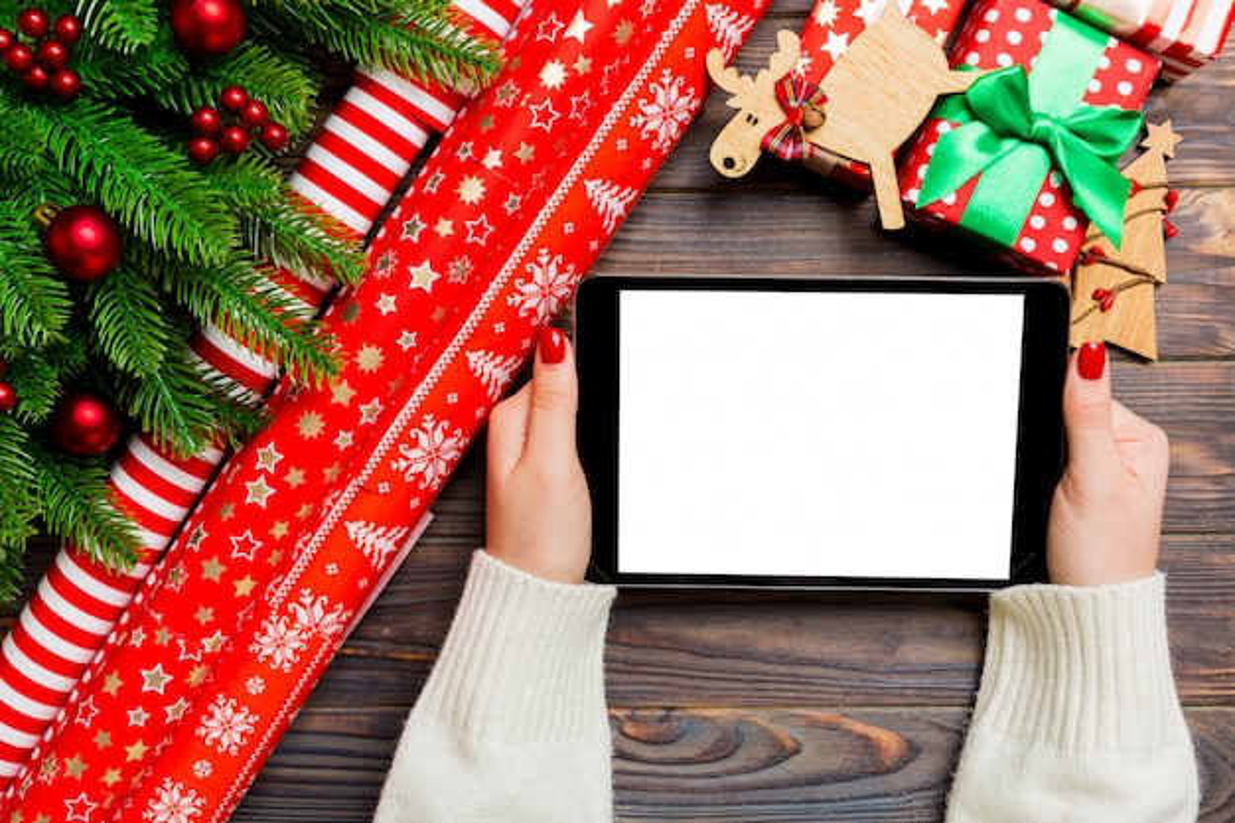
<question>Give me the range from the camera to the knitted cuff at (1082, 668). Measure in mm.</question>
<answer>618 millimetres</answer>
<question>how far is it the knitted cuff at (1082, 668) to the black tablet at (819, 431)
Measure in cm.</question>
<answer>14.8 centimetres</answer>
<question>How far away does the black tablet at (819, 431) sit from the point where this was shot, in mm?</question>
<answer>615 millimetres</answer>
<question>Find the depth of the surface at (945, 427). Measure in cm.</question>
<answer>61.2 centimetres</answer>
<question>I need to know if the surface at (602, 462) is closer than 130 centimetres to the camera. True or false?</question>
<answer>true</answer>
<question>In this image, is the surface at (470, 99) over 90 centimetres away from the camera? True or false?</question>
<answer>false</answer>
